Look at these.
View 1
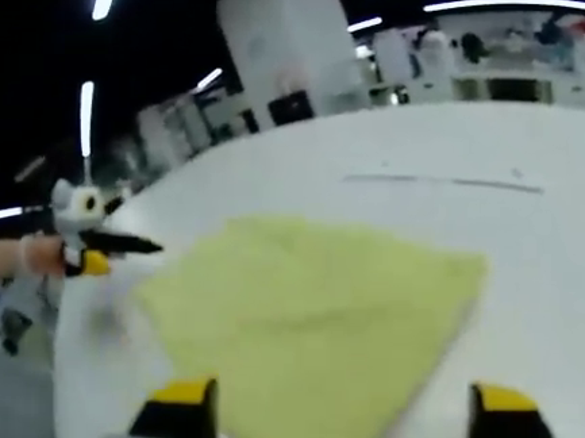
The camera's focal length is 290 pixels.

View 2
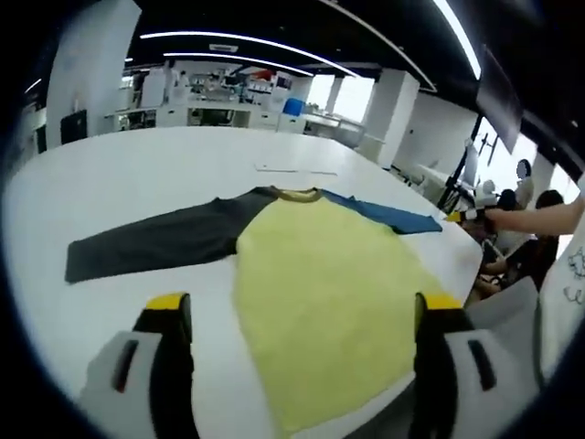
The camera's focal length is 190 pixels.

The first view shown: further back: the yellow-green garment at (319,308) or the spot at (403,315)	yellow-green garment at (319,308)
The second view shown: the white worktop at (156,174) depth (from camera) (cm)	37.3
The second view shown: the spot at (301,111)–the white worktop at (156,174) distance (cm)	265.2
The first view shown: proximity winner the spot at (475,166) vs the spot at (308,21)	spot at (475,166)
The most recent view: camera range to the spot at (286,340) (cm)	17.7
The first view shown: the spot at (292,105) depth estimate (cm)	259.4
